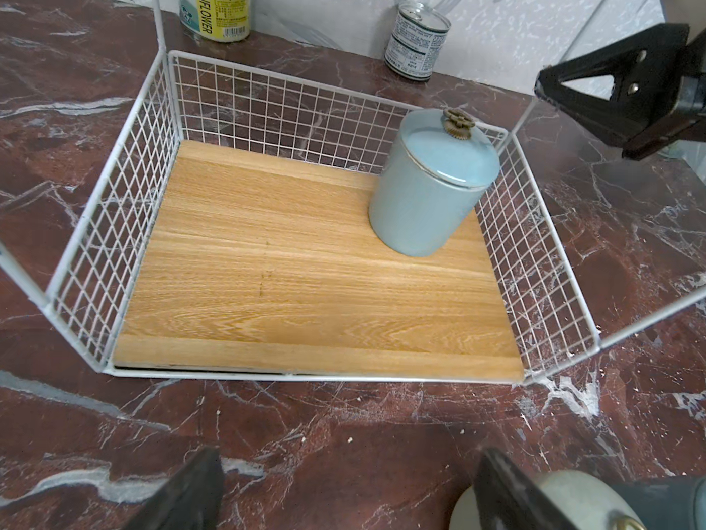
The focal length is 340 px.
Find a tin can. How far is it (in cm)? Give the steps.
Position in the image: (416, 40)
Edges: (392, 31), (439, 50)
Apparent size = sqrt((439 - 392)**2 + (50 - 31)**2) = 51 px
Real size ~ 6.8 cm
Distance = focal length * real size / apparent size = 340 * 6.8 / 51 = 45.3 cm
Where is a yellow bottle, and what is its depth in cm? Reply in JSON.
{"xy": [217, 3], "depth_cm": 37.5}
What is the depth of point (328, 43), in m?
0.493
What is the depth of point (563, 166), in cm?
47.6
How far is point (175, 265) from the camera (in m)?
0.240
